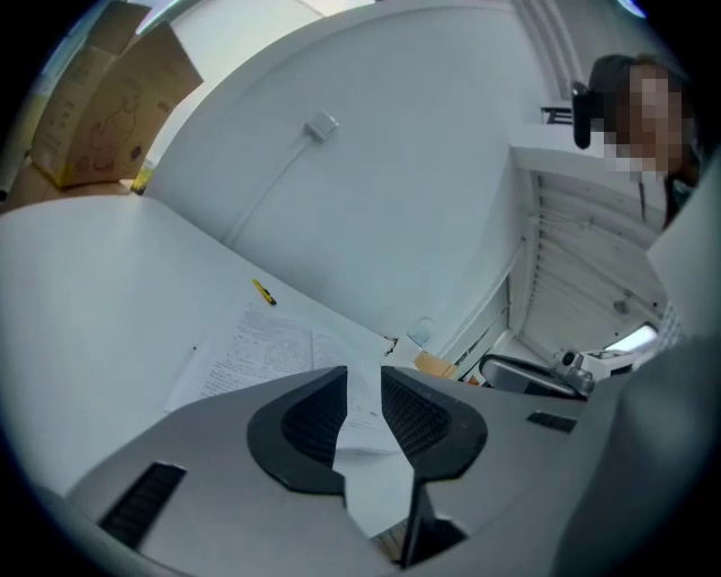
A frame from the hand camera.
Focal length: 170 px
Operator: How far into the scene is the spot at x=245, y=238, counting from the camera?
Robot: 503 millimeters
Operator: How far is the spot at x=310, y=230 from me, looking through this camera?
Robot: 591 millimeters
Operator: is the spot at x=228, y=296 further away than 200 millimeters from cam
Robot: Yes
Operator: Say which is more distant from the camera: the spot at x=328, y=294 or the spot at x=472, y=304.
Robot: The spot at x=472, y=304
